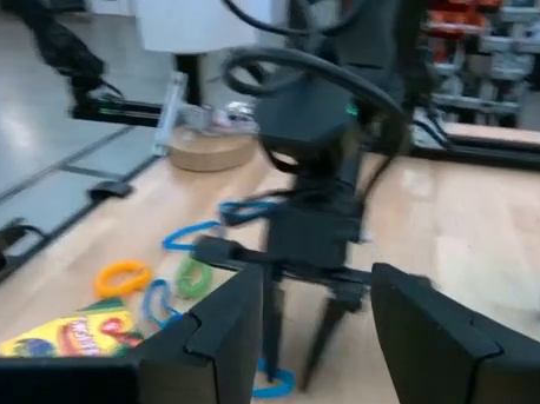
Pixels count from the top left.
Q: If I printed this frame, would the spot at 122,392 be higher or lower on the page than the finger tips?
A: lower
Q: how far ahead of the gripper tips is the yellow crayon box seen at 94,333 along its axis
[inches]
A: 6.5 in
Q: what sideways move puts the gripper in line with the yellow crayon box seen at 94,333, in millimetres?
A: 165 mm left
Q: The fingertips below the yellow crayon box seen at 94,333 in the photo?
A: no
